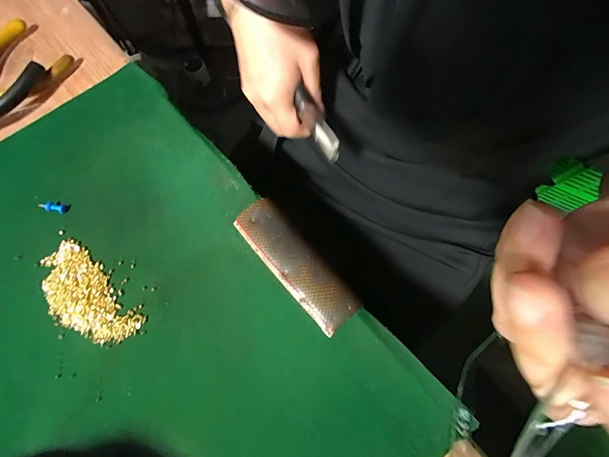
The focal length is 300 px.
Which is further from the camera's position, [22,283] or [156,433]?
[22,283]

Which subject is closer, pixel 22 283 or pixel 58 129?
pixel 22 283

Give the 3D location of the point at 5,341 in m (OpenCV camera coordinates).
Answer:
(-0.222, 0.083, 0.223)

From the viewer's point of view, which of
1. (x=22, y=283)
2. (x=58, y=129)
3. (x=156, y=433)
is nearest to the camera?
(x=156, y=433)

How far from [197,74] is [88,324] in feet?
3.731

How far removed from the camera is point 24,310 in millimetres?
230

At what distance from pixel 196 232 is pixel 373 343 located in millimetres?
164

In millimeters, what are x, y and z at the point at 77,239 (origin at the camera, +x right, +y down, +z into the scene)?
(-184, 9, 244)

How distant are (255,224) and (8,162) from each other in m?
0.231

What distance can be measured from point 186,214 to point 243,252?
5.9cm

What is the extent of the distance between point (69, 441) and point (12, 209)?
0.187 meters

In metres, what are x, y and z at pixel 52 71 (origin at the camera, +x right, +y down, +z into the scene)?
(-0.234, -0.145, 0.280)

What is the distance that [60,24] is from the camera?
31.5 cm

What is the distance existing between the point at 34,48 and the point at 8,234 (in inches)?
7.80

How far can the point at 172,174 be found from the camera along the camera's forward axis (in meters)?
0.263

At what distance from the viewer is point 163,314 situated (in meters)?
0.229

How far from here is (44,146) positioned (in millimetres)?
271

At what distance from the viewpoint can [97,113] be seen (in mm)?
280

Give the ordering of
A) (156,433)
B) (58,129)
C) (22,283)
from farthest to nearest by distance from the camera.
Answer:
(58,129) > (22,283) > (156,433)

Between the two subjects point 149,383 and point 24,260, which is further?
point 24,260

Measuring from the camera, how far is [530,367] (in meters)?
0.084

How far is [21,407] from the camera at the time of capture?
0.210 meters

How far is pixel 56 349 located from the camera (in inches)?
8.71
